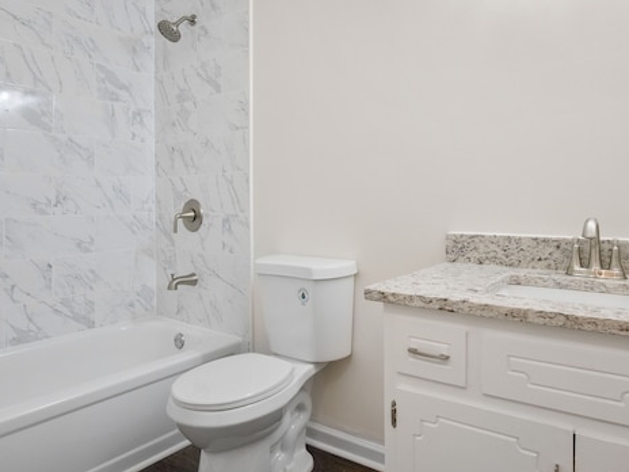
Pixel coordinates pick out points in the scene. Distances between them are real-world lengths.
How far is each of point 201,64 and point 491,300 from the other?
201cm

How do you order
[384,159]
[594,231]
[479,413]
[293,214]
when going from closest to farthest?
[479,413]
[594,231]
[384,159]
[293,214]

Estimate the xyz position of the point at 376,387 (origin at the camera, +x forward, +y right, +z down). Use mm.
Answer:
(1826, 257, 619)

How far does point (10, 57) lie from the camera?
2097 mm

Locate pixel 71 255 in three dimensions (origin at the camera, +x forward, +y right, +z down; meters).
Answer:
(2.35, -1.23, 0.10)

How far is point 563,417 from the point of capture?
2.97 ft

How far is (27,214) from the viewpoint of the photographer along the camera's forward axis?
2.20 m

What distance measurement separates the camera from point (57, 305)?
2.31 m

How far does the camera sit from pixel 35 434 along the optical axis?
1.59 m

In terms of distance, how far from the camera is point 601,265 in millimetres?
1253

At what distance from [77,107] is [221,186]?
84 cm

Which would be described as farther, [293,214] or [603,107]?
[293,214]

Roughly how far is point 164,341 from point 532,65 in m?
2.21

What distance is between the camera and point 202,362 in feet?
6.76

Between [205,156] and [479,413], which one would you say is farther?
[205,156]

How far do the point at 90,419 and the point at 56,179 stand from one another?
3.93 ft

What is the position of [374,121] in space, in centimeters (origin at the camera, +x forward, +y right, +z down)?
(174, 24, -46)

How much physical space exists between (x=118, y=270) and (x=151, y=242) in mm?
245

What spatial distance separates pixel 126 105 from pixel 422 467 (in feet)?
7.70

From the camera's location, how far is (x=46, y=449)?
1623 mm

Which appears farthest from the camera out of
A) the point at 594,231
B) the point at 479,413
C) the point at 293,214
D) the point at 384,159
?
the point at 293,214

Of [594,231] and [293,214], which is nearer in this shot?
[594,231]

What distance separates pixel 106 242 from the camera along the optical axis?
2480 millimetres
